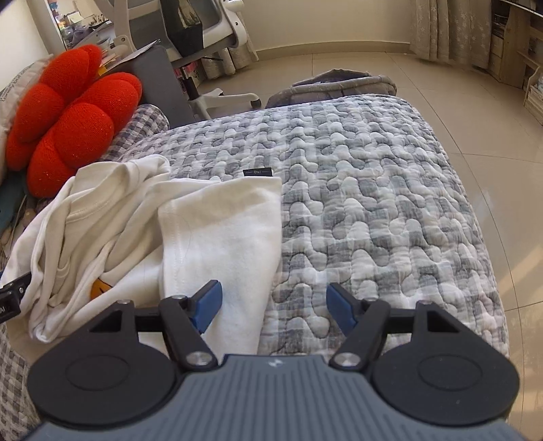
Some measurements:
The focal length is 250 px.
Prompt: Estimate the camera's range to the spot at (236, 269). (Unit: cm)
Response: 17.3 cm

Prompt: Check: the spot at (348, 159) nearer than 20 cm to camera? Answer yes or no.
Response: no

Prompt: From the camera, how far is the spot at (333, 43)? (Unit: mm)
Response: 1544 mm

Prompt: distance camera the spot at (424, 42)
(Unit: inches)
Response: 46.3 in

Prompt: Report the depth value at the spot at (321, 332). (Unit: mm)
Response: 150 mm

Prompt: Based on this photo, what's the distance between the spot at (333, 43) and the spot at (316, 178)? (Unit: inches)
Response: 76.2 in

